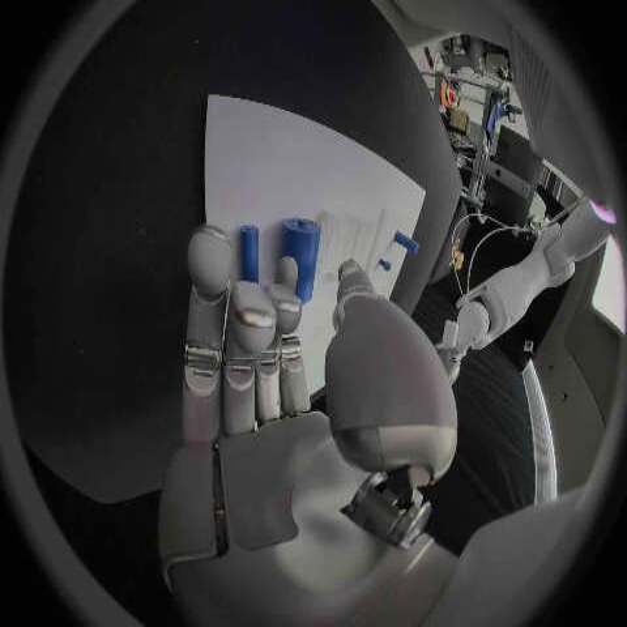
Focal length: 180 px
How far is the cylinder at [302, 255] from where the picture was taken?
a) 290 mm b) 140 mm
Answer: b
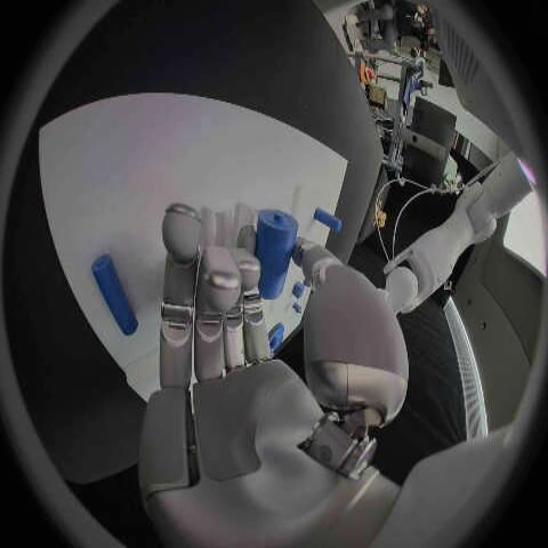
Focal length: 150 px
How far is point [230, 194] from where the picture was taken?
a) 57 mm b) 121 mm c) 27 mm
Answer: b
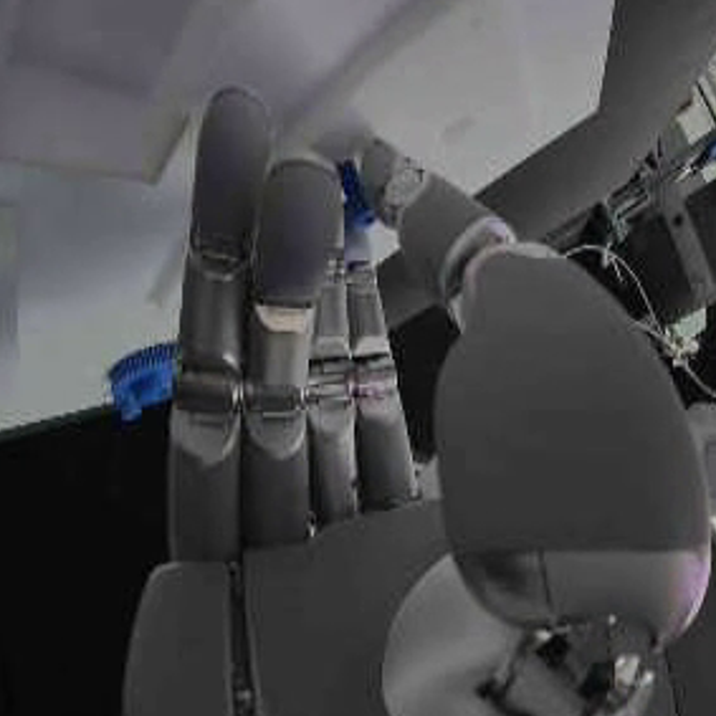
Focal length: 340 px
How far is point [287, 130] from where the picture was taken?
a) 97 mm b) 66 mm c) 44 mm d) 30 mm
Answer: a
